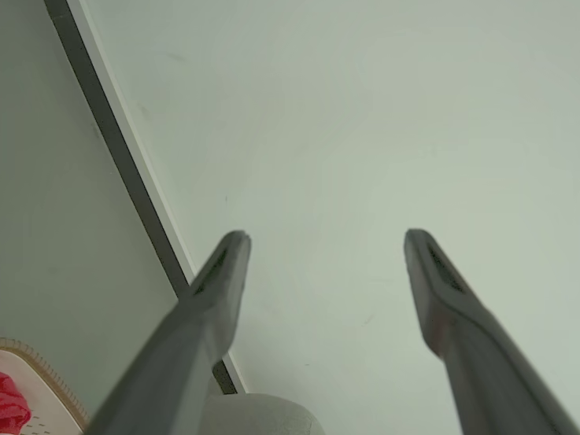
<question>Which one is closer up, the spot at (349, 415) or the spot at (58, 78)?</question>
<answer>the spot at (58, 78)</answer>
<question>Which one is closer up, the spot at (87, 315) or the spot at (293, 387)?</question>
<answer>the spot at (87, 315)</answer>
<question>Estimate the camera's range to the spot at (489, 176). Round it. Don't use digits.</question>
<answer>twenty-six inches</answer>
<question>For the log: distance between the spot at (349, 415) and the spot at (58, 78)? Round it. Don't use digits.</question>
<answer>forty inches</answer>
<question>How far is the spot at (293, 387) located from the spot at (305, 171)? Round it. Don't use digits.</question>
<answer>twenty-four inches</answer>
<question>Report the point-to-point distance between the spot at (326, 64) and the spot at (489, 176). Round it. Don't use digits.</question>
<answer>fourteen inches</answer>
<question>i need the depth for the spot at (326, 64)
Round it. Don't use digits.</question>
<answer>twenty-five inches</answer>
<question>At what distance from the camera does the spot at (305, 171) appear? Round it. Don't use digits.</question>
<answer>twenty-eight inches</answer>
